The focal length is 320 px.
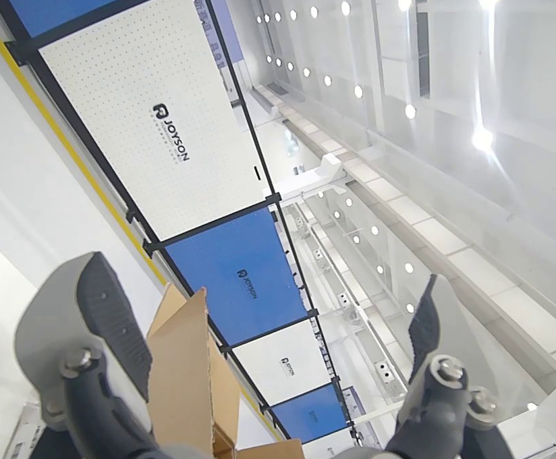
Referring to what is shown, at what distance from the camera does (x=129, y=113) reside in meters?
2.137

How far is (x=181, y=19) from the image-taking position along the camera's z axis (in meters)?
1.985

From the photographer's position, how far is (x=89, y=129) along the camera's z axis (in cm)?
211.6

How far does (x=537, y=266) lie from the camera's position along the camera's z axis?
19.266 feet

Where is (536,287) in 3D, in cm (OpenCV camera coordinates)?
(492.6, 110.3, 600.9)

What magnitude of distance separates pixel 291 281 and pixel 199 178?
1348mm

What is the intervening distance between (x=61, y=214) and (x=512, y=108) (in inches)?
259.63

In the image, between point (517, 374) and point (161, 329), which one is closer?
point (161, 329)

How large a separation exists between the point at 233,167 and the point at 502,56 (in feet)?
17.625

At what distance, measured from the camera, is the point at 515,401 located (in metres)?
5.558

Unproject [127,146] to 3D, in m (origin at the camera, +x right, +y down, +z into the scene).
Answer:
(-1.033, -0.573, 2.226)

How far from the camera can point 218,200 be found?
2.580 metres

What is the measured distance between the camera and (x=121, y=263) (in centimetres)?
210.5

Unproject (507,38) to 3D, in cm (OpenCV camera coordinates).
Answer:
(356.6, -299.9, 514.4)

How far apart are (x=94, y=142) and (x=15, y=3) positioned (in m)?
0.815

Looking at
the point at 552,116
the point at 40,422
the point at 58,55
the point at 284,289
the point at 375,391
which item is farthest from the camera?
the point at 375,391

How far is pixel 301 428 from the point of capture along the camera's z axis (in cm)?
458.5

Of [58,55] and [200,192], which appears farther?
[200,192]

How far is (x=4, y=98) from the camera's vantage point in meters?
1.602

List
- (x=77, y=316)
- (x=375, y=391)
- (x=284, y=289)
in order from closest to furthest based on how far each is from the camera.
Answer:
(x=77, y=316) → (x=284, y=289) → (x=375, y=391)

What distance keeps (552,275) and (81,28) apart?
7.424 metres

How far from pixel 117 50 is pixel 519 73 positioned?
19.305ft

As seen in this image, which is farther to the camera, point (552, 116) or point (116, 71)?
point (552, 116)
